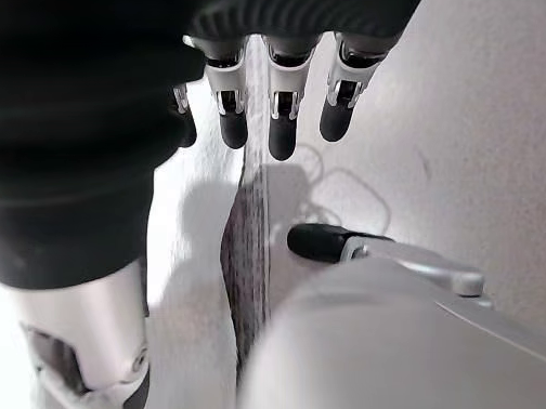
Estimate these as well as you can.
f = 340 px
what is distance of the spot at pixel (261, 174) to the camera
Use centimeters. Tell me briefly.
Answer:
It's 61.6 centimeters away.
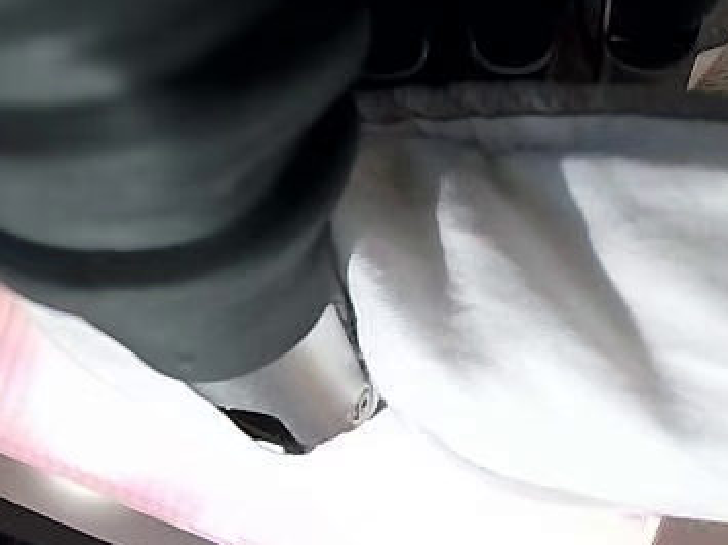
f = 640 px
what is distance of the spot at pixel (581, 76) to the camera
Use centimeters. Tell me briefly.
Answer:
It's 9.6 centimeters away.
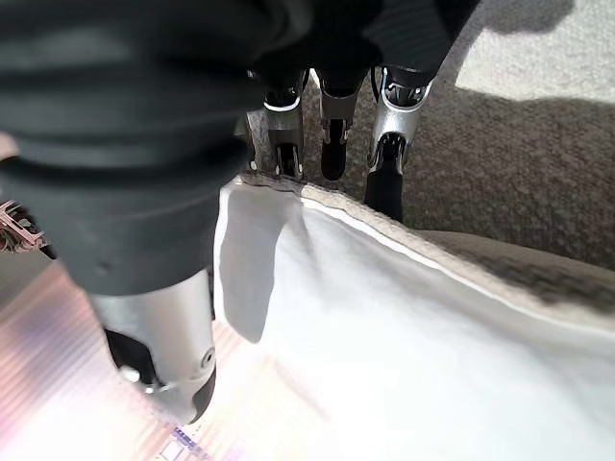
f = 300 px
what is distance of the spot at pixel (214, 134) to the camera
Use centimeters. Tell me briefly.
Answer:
It's 6.1 centimeters away.
